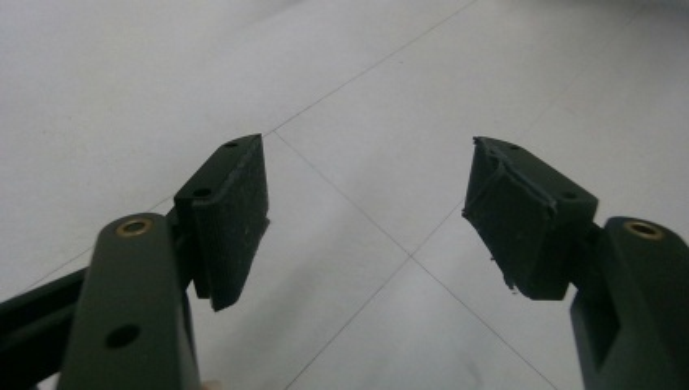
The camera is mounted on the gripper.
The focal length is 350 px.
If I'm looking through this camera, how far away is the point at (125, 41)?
20.1 centimeters
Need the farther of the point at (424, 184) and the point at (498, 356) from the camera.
the point at (424, 184)
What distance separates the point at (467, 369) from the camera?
13.2 centimeters
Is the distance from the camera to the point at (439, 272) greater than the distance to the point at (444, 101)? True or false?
false
